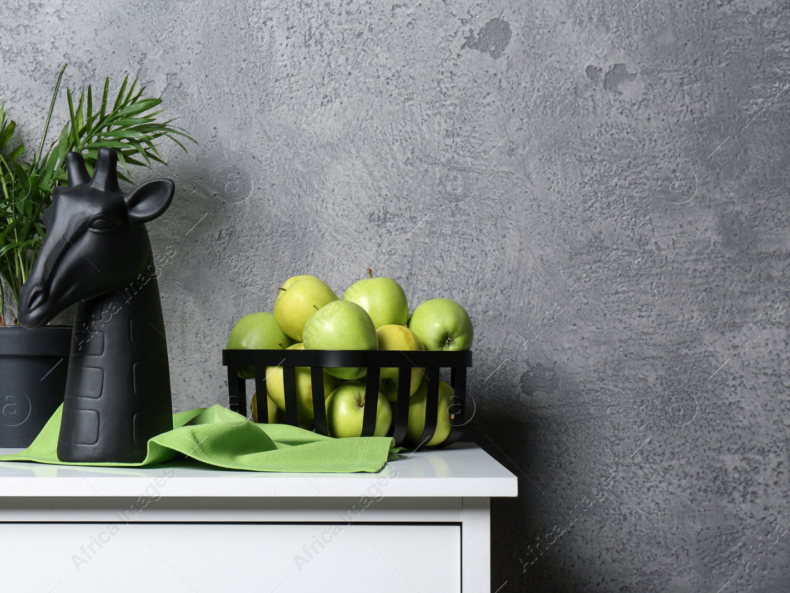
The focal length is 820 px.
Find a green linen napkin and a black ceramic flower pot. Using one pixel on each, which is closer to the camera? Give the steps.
Green linen napkin: at (237, 444), depth: about 79.0 cm
Black ceramic flower pot: at (14, 379), depth: about 95.6 cm
Depths: 79.0 < 95.6
Closer: green linen napkin
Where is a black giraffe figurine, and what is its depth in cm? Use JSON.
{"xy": [104, 311], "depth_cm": 81.5}
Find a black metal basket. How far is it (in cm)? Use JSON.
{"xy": [371, 379], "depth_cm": 82.3}
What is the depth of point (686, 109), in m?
1.13
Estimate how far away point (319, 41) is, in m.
1.15
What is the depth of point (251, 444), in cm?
80.3
